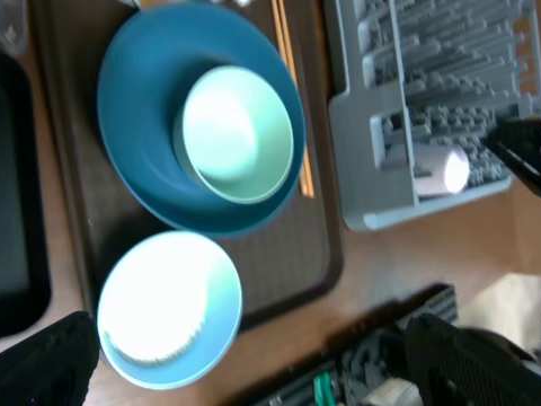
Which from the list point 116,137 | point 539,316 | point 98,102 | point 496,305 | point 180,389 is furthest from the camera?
point 539,316

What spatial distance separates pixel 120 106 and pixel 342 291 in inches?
13.41

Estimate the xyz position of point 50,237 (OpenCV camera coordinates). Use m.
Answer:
(-0.167, 0.026, 0.267)

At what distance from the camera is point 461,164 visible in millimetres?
454

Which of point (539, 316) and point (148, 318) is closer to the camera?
point (148, 318)

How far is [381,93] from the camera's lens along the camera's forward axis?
0.417 metres

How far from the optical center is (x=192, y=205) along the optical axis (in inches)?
12.92

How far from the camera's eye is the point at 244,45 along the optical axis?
352mm

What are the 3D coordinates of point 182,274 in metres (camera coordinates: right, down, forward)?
(-0.077, 0.062, 0.316)

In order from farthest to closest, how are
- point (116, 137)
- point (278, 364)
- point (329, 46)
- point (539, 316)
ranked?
point (539, 316), point (329, 46), point (278, 364), point (116, 137)

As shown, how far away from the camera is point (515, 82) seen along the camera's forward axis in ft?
2.362

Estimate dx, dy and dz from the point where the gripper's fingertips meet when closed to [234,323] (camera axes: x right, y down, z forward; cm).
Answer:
(-2.5, 7.0, 21.9)

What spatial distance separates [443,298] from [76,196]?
555 millimetres

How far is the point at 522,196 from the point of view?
2.731ft

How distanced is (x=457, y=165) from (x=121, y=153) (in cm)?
37.9

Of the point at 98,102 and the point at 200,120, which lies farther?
the point at 200,120

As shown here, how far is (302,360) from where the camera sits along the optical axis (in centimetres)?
42.8

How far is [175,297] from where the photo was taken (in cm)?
31.5

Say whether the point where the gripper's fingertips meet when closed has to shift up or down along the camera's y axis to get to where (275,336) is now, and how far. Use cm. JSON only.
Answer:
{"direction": "down", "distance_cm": 11.3}

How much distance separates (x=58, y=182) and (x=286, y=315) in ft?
0.888

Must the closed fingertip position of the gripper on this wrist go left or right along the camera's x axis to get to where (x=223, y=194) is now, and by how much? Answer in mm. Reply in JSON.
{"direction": "left", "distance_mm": 35}

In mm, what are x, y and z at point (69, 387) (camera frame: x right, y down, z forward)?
(-47, 43, 83)

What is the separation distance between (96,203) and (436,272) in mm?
545

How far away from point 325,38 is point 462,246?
0.455 meters

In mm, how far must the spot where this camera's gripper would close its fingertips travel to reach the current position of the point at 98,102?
220

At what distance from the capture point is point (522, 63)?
0.714 metres

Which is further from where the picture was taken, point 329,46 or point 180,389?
point 329,46
